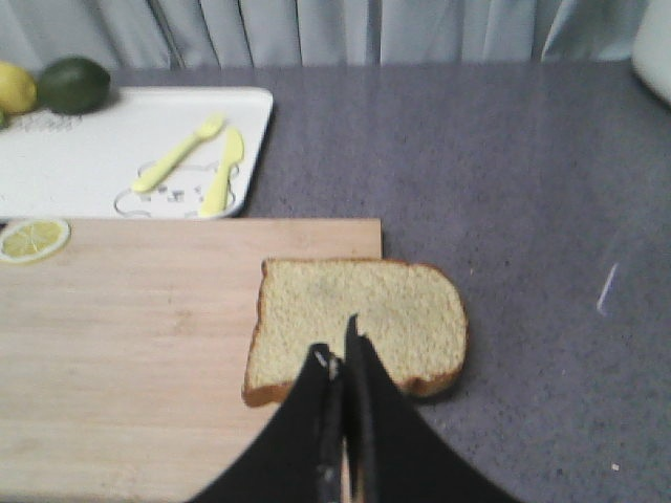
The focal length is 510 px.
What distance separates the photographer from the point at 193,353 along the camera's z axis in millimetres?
349

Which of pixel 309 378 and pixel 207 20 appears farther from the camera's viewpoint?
pixel 207 20

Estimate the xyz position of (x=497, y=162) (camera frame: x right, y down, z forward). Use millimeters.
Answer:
(170, -79, 533)

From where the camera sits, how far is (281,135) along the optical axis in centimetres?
58.8

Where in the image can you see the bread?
(362, 320)

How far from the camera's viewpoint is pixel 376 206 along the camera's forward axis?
1.589ft

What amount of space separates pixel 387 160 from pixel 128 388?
1.095 feet

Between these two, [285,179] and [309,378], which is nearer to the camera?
[309,378]

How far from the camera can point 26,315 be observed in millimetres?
379

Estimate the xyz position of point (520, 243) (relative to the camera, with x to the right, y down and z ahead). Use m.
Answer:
(0.160, 0.004, 0.439)

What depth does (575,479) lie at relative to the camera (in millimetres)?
294

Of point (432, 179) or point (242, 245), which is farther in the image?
point (432, 179)

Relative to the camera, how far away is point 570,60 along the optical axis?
0.72 metres

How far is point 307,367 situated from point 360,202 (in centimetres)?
40.0

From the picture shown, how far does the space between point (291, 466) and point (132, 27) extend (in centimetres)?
78.3

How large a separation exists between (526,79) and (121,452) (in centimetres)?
62.7

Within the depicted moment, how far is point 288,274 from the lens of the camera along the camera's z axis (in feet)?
1.23

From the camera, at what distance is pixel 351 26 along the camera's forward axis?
2.348 ft
